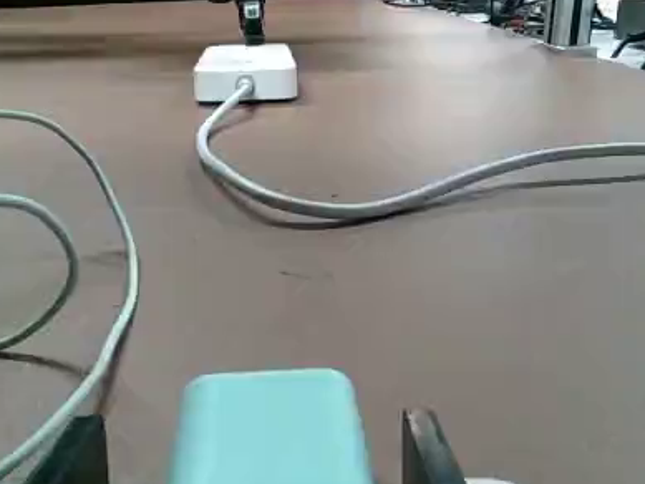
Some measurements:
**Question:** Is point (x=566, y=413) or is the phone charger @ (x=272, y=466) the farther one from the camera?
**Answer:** point (x=566, y=413)

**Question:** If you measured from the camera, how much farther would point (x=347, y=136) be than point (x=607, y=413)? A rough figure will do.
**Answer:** 25 cm

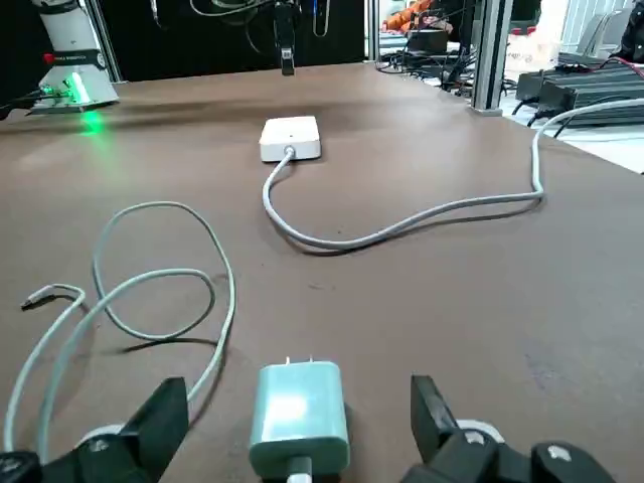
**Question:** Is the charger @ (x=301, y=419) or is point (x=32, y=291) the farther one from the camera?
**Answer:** point (x=32, y=291)

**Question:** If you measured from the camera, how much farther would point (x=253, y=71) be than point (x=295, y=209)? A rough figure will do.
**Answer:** 132 cm

